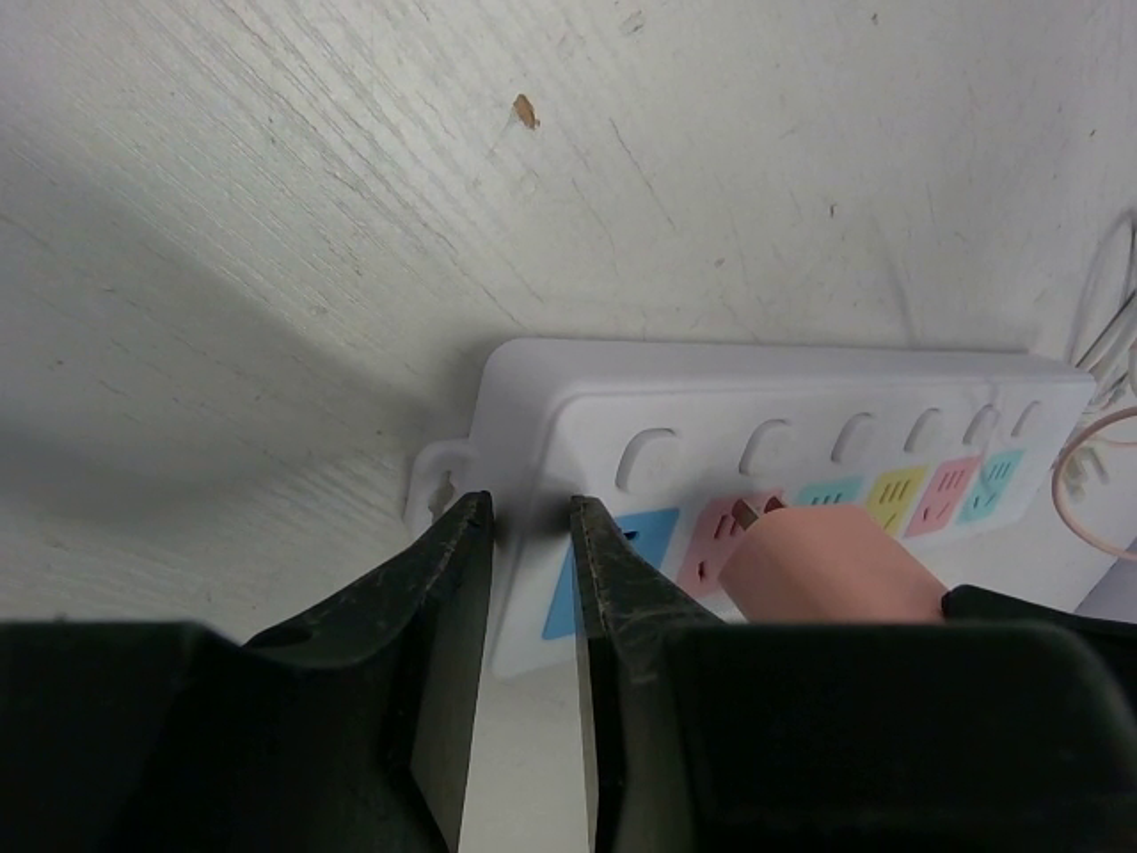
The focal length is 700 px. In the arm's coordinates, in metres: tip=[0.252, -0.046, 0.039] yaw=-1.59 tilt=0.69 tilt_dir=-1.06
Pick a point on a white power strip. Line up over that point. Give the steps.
White power strip: pixel (942, 443)
Where the gripper would land: (530, 511)
Gap right in the image ~ 0.162 m
Gap up in the image ~ -0.037 m, after correcting for the viewing angle (in raw pixels, the point is above the landing spot)
Image right, in the arm's axes = (cos(yaw), sin(yaw)) = (cos(-1.59), sin(-1.59)) = (-0.019, -1.000)
Image up, in the arm's axes = (-sin(yaw), cos(yaw)) = (1.000, -0.019)
Move = gap right * image right + gap up * image up = 0.162 * (-0.019, -1.000) + (-0.037) * (1.000, -0.019) = (-0.040, -0.161) m
New position = tip + move = (0.252, -0.046) + (-0.040, -0.161) = (0.212, -0.207) m
Length of the move = sqrt((-0.040)**2 + (-0.161)**2) = 0.166 m
Lined up before the move (within 0.02 m)? 0.166 >= 0.02, so no
